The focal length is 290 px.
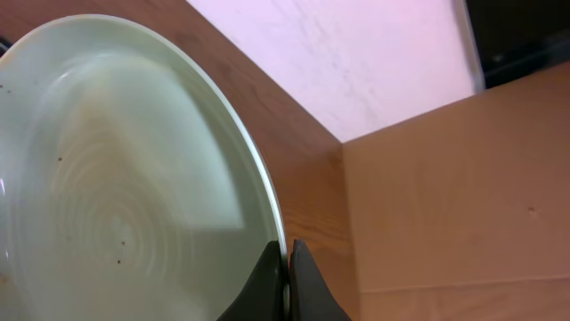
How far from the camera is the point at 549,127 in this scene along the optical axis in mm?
572

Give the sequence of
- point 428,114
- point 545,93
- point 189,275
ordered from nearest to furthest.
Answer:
1. point 189,275
2. point 545,93
3. point 428,114

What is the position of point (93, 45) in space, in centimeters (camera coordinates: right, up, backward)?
(-8.5, 5.1, -12.8)

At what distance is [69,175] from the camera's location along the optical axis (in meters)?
0.157

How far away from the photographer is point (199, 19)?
0.508 meters

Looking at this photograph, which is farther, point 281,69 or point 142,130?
point 281,69

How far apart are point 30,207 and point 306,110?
2.094 feet

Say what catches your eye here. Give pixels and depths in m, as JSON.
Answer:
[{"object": "cardboard box", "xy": [454, 196], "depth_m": 0.632}, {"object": "pale mint-white round plate", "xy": [117, 196], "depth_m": 0.150}, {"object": "pale wall", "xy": [357, 53], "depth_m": 0.596}]

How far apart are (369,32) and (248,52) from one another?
0.240 m

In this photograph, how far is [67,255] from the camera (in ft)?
0.529

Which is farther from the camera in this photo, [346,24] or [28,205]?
[346,24]

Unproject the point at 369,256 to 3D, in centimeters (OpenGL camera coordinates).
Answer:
(20.9, -23.3, -69.3)

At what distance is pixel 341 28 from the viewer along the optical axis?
21.56 inches

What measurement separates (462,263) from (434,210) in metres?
0.118

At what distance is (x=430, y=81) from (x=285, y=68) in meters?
0.336

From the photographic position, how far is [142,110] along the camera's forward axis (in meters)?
0.134

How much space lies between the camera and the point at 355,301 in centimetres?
64.4

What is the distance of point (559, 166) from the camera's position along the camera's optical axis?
540 mm
